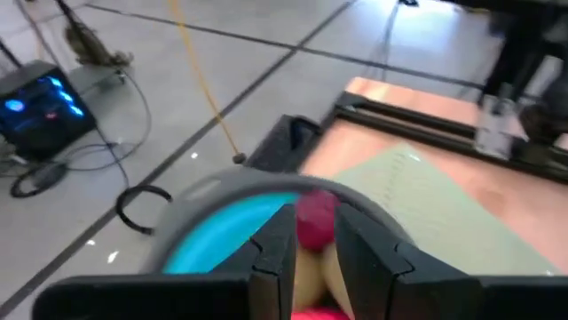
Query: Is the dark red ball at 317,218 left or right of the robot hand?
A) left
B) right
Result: B
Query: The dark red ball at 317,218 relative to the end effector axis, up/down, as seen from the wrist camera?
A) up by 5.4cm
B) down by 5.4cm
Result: B
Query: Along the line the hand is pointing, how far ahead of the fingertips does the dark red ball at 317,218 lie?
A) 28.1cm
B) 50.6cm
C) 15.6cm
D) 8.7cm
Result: D
